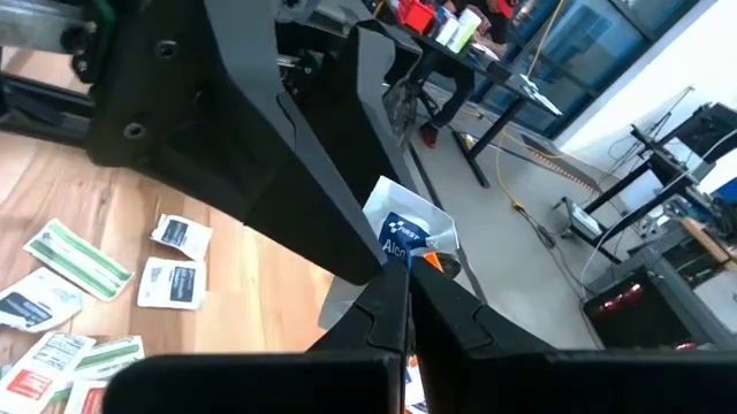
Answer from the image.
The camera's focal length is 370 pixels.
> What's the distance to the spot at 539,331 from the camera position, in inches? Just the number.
86
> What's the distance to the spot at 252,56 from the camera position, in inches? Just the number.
3
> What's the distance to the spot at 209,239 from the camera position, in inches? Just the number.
16
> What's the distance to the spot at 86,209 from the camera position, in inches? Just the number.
14
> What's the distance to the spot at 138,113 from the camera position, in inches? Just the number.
4
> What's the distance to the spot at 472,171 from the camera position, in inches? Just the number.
129
